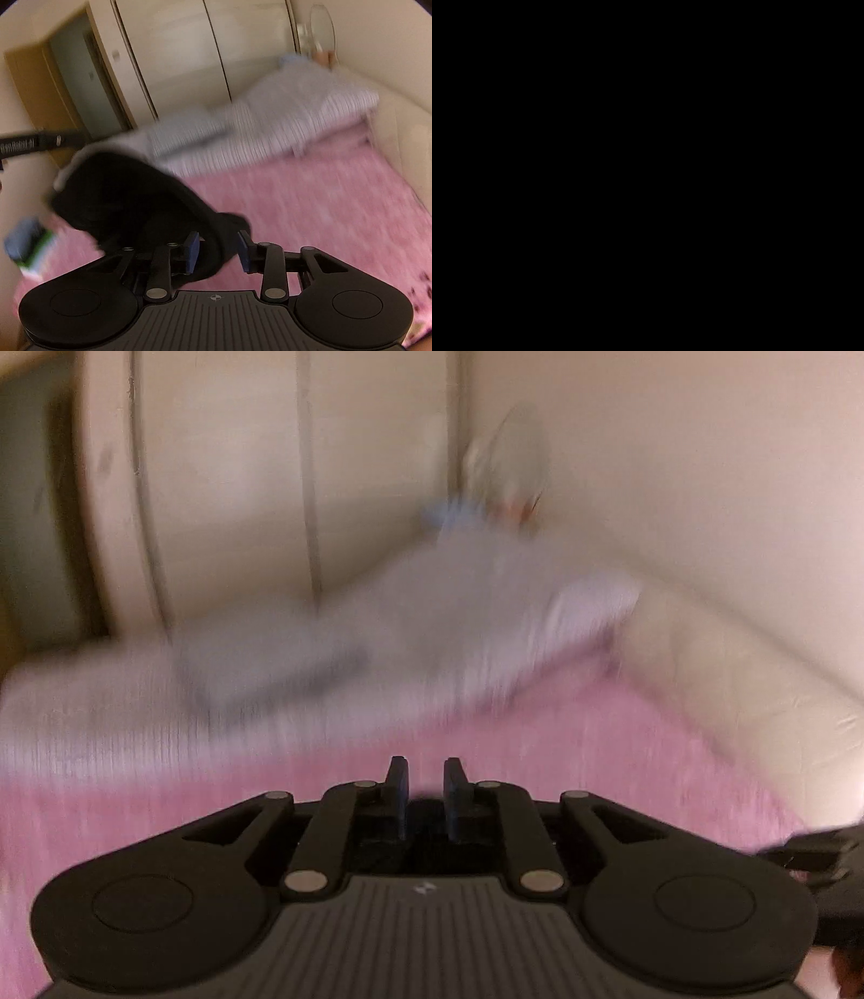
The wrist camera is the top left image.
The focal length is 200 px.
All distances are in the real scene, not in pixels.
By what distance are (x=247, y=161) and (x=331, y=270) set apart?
739 millimetres

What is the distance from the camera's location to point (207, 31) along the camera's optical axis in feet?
4.890

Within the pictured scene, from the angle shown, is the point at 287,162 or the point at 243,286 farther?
the point at 287,162

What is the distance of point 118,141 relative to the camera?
1.308 meters

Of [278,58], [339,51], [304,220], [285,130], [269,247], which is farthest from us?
[278,58]

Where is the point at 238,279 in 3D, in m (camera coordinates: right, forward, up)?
(0.057, 0.498, -0.244)

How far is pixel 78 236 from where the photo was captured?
795 millimetres

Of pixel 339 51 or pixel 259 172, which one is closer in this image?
pixel 259 172

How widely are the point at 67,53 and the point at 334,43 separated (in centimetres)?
260.1

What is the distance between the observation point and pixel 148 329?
0.041 meters

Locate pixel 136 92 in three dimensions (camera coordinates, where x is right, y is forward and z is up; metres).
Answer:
(-0.862, 1.871, 1.032)

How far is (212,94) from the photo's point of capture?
6.425 feet

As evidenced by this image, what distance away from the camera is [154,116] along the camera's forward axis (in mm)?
2106

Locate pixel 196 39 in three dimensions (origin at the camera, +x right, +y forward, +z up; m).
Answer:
(-0.190, 1.547, 1.428)

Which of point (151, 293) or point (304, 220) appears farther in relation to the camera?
point (304, 220)

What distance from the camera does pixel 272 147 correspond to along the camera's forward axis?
0.750 meters

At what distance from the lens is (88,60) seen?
5.089 feet

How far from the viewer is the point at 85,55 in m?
1.504

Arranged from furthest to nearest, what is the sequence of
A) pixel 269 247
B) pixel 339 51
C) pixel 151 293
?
1. pixel 339 51
2. pixel 269 247
3. pixel 151 293

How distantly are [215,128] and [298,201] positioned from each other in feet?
1.566

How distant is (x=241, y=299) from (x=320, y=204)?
64.6 centimetres

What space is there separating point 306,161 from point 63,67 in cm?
261.1

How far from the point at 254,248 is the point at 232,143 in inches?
29.35
